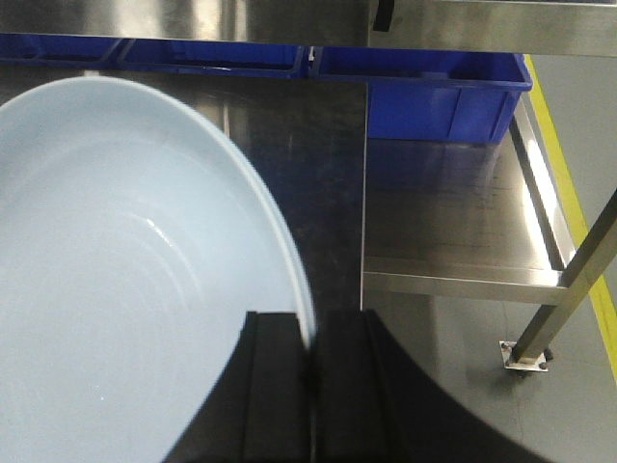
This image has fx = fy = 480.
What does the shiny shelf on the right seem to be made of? Stainless steel or similar metal
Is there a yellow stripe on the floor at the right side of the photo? Yes, a yellow stripe runs along the floor on the right.
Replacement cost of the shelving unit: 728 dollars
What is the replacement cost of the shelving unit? The replacement cost of the shelving unit is 728 dollars.
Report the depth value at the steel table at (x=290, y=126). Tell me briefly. Looks like 527 millimeters.
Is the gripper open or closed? The gripper looks closed on the rim of the pale round dish.
